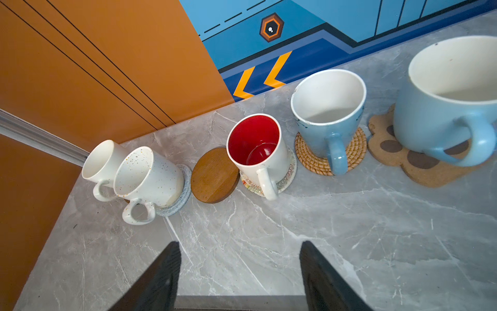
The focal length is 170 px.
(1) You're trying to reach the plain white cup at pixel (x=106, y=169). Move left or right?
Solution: left
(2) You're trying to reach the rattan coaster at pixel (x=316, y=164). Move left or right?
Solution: right
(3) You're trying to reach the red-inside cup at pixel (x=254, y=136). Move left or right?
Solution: right
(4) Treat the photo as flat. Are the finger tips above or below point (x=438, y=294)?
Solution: above
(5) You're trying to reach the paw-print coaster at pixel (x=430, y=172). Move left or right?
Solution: right
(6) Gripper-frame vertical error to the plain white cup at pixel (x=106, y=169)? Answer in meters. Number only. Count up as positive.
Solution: -0.091
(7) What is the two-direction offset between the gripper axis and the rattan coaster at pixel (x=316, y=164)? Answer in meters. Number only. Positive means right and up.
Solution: (0.123, -0.058)
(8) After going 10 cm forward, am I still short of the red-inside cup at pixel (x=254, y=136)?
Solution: yep
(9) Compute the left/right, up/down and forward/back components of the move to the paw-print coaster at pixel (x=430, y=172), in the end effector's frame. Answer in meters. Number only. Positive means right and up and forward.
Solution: (0.240, -0.034, 0.121)
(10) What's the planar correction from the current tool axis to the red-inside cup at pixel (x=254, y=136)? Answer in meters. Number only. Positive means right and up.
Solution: (0.024, -0.027)
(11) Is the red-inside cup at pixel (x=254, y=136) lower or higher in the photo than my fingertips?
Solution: higher
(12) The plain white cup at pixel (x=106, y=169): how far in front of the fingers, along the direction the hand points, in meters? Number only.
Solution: 0.222
